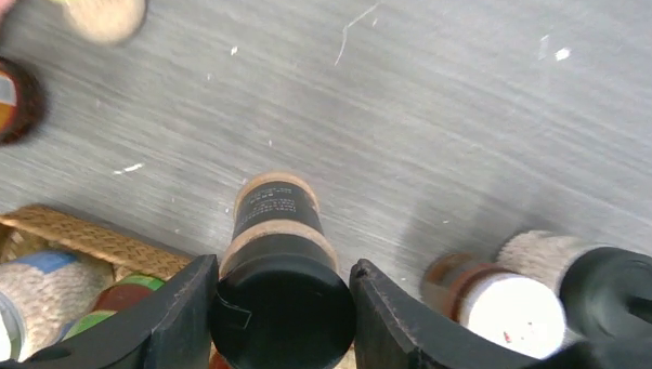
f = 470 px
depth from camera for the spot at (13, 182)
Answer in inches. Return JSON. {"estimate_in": 13.6}
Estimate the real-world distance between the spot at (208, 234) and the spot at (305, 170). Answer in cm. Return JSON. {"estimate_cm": 9.3}
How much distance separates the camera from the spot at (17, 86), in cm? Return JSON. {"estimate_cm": 30.9}
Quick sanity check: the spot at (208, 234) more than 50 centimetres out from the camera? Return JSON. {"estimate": false}
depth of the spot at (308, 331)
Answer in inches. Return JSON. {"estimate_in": 5.0}
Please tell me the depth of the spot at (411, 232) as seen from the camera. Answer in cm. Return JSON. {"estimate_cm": 38.5}
